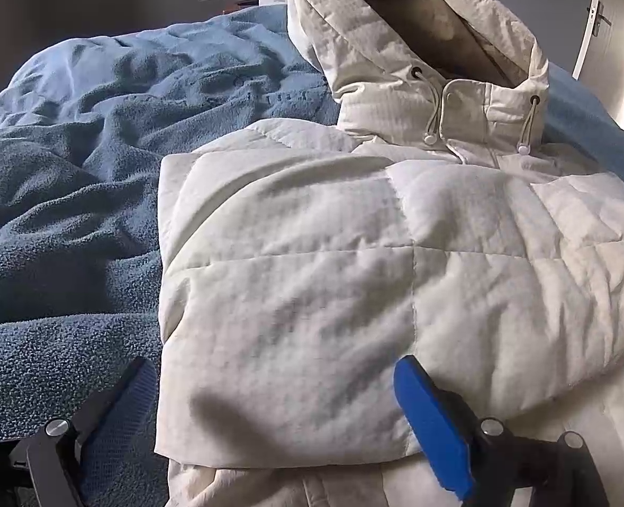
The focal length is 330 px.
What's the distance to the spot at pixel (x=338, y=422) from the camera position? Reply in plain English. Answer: The camera sees the spot at pixel (x=338, y=422) at a depth of 4.3 inches.
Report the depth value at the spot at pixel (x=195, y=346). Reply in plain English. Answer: From the look of it, the spot at pixel (x=195, y=346) is 4.8 inches from the camera.
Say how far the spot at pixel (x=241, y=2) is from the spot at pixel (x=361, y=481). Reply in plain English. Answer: Going straight from the spot at pixel (x=241, y=2) to the spot at pixel (x=361, y=481) covers 65.0 inches.
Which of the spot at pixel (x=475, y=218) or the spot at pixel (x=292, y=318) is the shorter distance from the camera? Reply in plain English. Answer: Of the spot at pixel (x=475, y=218) and the spot at pixel (x=292, y=318), nearest the camera position is the spot at pixel (x=292, y=318).
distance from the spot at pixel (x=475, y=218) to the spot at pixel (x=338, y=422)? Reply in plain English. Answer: Measured point to point, the spot at pixel (x=475, y=218) and the spot at pixel (x=338, y=422) are 5.0 inches apart.
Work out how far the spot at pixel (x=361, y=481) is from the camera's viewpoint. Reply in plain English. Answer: The depth at the spot at pixel (x=361, y=481) is 4.2 inches.
